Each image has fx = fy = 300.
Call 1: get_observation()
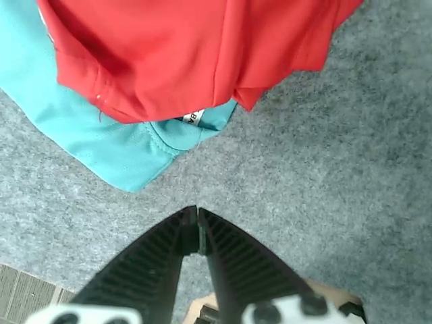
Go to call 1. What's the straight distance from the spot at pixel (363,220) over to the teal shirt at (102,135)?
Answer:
178 mm.
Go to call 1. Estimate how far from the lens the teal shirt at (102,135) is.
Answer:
172 mm.
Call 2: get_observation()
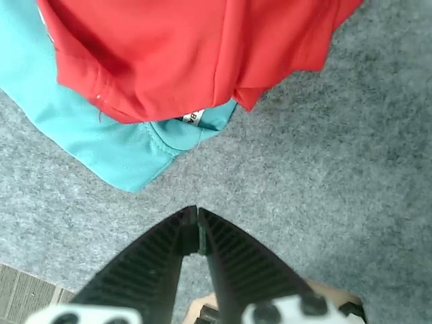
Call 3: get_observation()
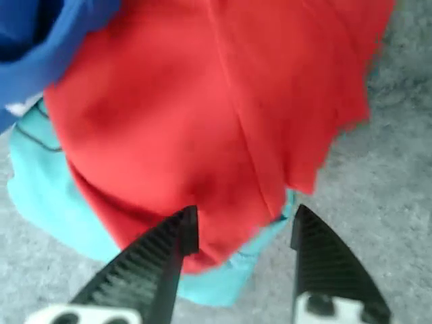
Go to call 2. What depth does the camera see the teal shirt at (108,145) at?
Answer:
175 mm.
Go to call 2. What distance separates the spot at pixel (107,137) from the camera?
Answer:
172 mm.
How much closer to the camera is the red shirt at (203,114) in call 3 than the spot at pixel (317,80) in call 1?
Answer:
69 mm.
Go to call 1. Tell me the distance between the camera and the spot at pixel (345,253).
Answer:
216 mm.
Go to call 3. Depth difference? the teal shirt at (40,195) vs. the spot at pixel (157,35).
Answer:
50 mm.
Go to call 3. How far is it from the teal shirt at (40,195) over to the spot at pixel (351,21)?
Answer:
190 mm.
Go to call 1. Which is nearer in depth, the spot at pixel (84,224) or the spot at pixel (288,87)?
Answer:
The spot at pixel (288,87).
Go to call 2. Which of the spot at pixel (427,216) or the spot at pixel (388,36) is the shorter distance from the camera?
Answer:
The spot at pixel (388,36).
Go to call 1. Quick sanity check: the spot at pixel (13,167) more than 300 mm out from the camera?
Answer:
No.
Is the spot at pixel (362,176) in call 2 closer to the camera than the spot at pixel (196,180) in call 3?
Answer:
No.
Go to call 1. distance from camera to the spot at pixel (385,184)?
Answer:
202 mm.
